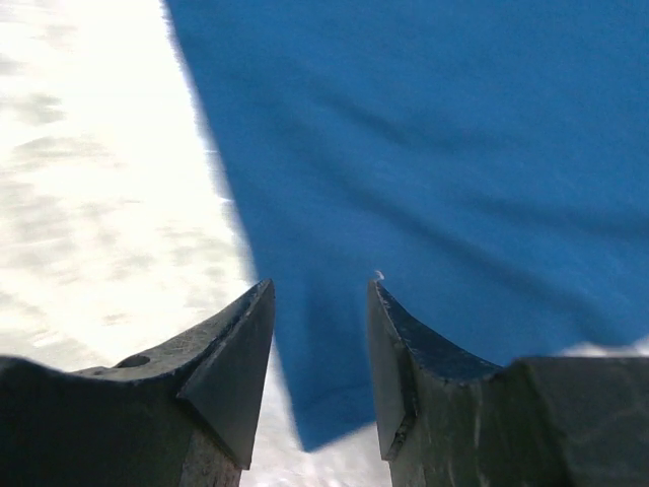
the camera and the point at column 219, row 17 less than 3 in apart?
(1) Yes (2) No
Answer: (2)
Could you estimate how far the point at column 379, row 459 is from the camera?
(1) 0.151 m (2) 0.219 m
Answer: (2)
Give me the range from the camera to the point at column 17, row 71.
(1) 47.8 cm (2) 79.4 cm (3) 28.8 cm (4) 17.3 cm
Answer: (4)
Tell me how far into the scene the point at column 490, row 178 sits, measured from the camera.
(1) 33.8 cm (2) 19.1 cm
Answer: (2)
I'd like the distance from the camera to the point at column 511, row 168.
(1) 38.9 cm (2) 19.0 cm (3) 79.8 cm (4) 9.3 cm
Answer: (2)
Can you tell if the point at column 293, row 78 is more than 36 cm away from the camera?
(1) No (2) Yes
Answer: (1)
